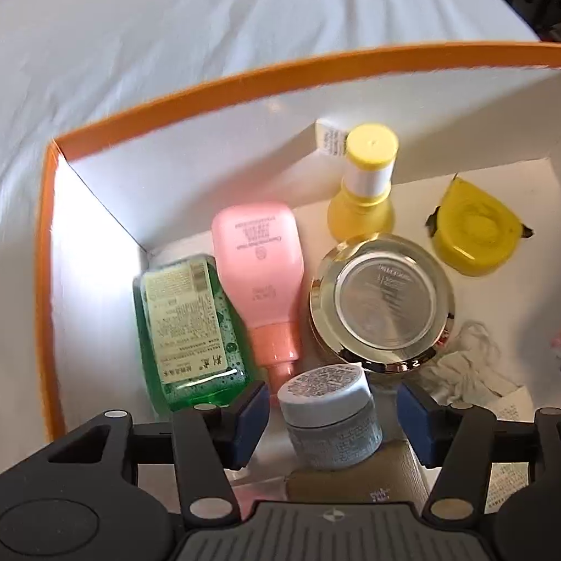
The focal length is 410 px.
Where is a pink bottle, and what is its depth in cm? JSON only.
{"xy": [260, 266], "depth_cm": 19.1}
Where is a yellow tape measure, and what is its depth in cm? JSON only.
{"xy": [477, 230], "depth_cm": 22.3}
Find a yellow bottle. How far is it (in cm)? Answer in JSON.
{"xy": [364, 178], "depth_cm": 18.3}
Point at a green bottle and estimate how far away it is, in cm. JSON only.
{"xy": [188, 326], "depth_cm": 18.8}
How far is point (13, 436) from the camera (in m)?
0.196
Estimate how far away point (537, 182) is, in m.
0.258
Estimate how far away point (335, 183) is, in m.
0.236
